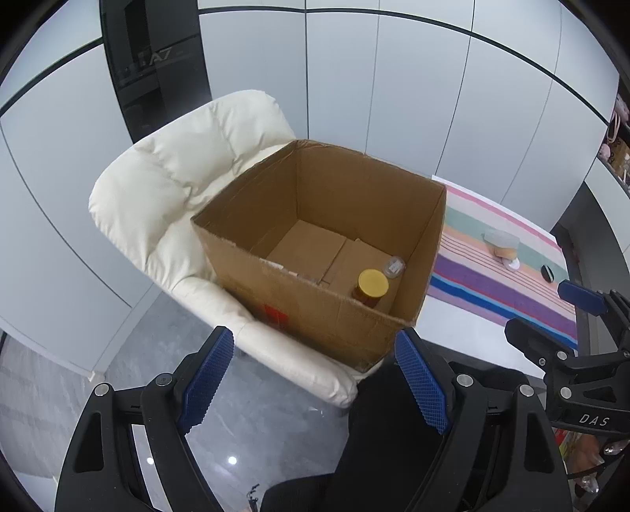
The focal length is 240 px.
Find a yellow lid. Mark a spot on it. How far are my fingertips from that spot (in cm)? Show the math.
Where the fingertips would meet: pixel (312, 330), depth ≈ 13.1 cm
Yellow lid: pixel (372, 286), depth ≈ 40.6 cm
Ahead = object depth - fingertip depth = 40.6 - 13.1 = 27.5 cm
Right of the fingertips ≈ 10.2 cm
Down from the fingertips ≈ -0.2 cm
Distance = √(ahead² + right² + down²) = √(27.5² + 10.2² + (-0.2)²) = 29.3 cm
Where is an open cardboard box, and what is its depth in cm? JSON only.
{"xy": [276, 288], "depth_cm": 28.2}
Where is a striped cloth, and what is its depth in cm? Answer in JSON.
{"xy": [504, 284], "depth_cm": 43.0}
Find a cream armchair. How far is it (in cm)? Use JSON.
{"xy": [165, 185], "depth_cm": 36.7}
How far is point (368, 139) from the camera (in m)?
1.321
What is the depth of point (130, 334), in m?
0.810
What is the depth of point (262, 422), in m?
0.658
